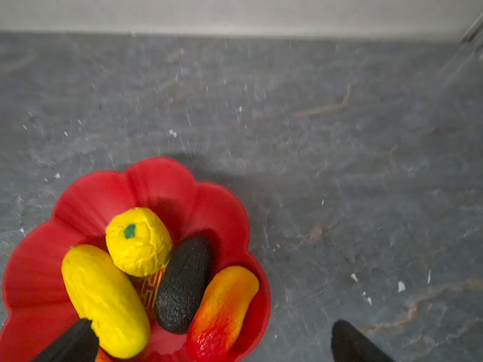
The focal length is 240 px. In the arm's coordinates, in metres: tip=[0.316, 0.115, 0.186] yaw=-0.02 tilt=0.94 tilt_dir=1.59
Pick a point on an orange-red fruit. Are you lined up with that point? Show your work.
Orange-red fruit: at (234, 286)
Going straight down, the gripper lands at: (224, 326)
Gap right in the picture: about 0.009 m
Gap up in the picture: about 0.029 m
Picture right, in the arm's axes = (cos(yaw), sin(yaw)) = (cos(-0.02), sin(-0.02)) = (1.000, -0.020)
Picture up, in the arm's axes = (-sin(yaw), cos(yaw)) = (0.020, 1.000)
Move = gap right * picture right + gap up * picture up = 0.009 * (1.000, -0.020) + 0.029 * (0.020, 1.000) = (0.010, 0.029) m
Target = tip + move = (0.316, 0.115) + (0.010, 0.029) = (0.326, 0.144) m
Length of the move = sqrt(0.010^2 + 0.029^2) = 0.031 m
Lined up (within 0.02 m)? 0.031 >= 0.02, so no
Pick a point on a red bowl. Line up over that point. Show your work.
Red bowl: at (196, 206)
Going straight down, the gripper lands at: (224, 326)
Gap right in the picture: about -0.030 m
Gap up in the picture: about 0.113 m
Picture right, in the arm's axes = (cos(yaw), sin(yaw)) = (cos(-0.02), sin(-0.02)) = (1.000, -0.020)
Picture up, in the arm's axes = (-sin(yaw), cos(yaw)) = (0.020, 1.000)
Move = gap right * picture right + gap up * picture up = -0.030 * (1.000, -0.020) + 0.113 * (0.020, 1.000) = (-0.028, 0.114) m
Target = tip + move = (0.316, 0.115) + (-0.028, 0.114) = (0.288, 0.229) m
Length of the move = sqrt((-0.028)^2 + 0.114^2) = 0.117 m
Lined up to begin with (within 0.02 m)? 0.117 >= 0.02, so no
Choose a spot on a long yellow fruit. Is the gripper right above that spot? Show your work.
Long yellow fruit: at (102, 293)
Going straight down, the gripper lands at: (224, 326)
Gap right in the picture: about -0.110 m
Gap up in the picture: about 0.025 m
Picture right, in the arm's axes = (cos(yaw), sin(yaw)) = (cos(-0.02), sin(-0.02)) = (1.000, -0.020)
Picture up, in the arm's axes = (-sin(yaw), cos(yaw)) = (0.020, 1.000)
Move = gap right * picture right + gap up * picture up = -0.110 * (1.000, -0.020) + 0.025 * (0.020, 1.000) = (-0.110, 0.027) m
Target = tip + move = (0.316, 0.115) + (-0.110, 0.027) = (0.206, 0.142) m
Length of the move = sqrt((-0.110)^2 + 0.027^2) = 0.113 m
Lined up (within 0.02 m)? 0.113 >= 0.02, so no
